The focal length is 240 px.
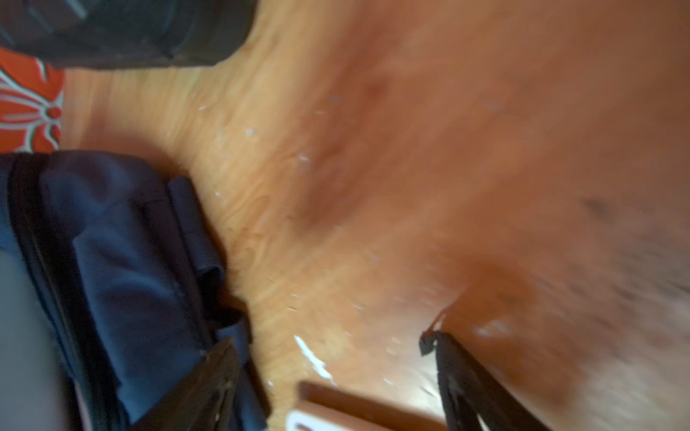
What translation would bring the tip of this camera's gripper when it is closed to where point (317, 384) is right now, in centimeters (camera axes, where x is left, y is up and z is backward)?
(1.0, -4.5, -4.6)

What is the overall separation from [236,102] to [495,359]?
0.17 metres

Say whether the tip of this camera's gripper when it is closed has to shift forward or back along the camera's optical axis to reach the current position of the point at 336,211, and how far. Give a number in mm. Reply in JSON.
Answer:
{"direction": "forward", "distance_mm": 23}

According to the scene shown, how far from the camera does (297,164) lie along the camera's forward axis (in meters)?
0.13

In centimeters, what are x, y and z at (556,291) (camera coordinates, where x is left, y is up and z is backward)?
(-7.0, -2.5, -7.6)

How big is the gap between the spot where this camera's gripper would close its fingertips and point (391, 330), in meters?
0.03

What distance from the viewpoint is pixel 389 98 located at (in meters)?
0.10

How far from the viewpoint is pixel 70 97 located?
1.079ft

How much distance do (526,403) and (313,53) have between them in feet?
0.51

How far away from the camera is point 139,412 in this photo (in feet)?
0.43

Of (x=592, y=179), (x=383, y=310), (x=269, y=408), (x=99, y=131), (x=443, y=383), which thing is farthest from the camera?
(x=99, y=131)

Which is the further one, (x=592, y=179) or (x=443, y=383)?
(x=443, y=383)

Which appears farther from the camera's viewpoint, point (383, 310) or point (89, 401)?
point (89, 401)

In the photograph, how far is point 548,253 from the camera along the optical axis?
7.6 cm

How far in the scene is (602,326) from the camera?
72mm

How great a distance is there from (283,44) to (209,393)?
13.9cm

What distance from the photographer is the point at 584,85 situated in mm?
67

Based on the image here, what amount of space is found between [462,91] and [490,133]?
0.02 metres

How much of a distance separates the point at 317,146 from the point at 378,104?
3.5 centimetres

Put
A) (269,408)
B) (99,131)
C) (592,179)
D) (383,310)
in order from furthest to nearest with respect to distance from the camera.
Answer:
(99,131), (269,408), (383,310), (592,179)

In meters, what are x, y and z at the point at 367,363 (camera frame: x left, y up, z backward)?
(-0.015, -0.072, -0.119)

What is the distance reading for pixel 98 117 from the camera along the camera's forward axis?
0.28m

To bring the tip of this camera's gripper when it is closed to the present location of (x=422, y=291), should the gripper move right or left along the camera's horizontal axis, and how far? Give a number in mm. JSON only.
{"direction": "right", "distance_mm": 36}

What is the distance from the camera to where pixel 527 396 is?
84 millimetres

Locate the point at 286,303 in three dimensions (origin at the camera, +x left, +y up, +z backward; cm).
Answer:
(3.0, -5.4, -14.5)

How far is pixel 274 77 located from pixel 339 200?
71 mm

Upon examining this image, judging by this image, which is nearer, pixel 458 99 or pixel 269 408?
pixel 458 99
